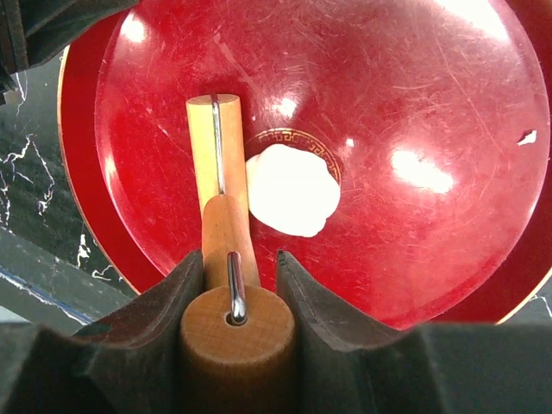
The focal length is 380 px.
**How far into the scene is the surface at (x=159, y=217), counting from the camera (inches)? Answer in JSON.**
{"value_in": 11.0}

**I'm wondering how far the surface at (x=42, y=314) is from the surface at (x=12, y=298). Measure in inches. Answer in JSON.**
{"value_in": 1.6}

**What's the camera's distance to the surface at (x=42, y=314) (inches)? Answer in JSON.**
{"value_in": 15.1}

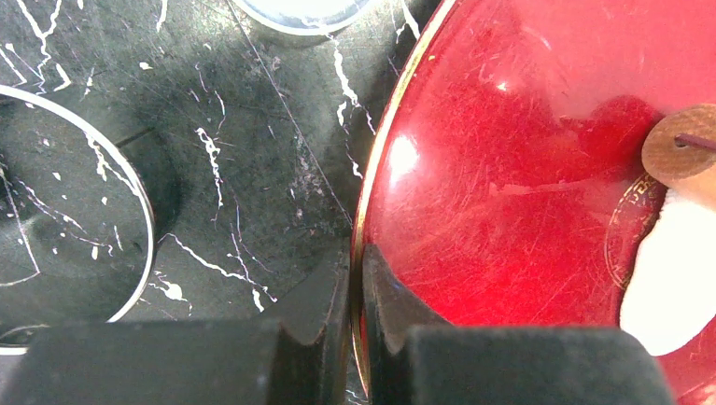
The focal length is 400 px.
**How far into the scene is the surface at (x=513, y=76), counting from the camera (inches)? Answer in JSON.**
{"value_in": 5.4}

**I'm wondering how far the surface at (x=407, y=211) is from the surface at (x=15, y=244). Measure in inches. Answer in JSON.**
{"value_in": 5.1}

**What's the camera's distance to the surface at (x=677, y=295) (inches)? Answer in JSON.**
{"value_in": 7.2}

